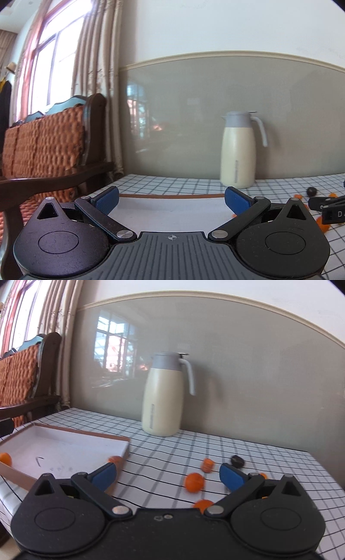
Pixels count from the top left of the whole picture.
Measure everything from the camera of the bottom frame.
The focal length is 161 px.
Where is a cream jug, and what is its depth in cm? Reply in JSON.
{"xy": [163, 396], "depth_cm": 48.9}
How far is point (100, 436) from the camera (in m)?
0.385
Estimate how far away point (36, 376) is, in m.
0.558
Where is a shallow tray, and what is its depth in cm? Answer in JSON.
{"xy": [86, 433], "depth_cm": 38.2}
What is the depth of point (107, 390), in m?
0.695
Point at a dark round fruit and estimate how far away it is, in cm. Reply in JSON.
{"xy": [237, 461], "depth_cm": 37.3}
